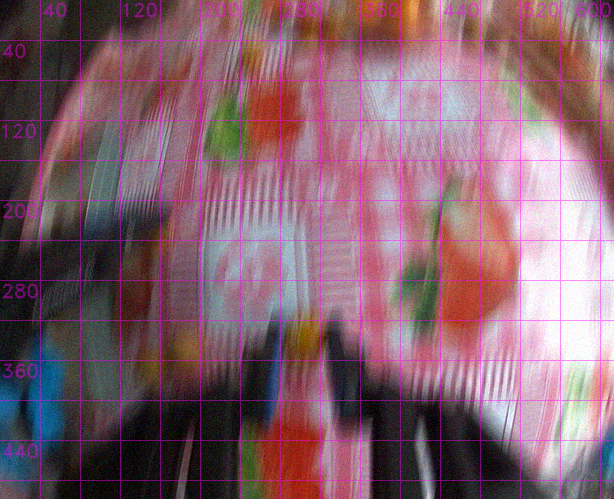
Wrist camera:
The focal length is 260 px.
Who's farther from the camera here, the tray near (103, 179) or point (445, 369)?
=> the tray near (103, 179)
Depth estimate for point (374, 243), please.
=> around 136mm
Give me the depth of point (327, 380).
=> around 127mm
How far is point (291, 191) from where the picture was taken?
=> around 155mm
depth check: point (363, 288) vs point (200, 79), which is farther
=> point (200, 79)
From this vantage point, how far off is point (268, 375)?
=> around 73mm
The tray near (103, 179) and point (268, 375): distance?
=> around 249mm
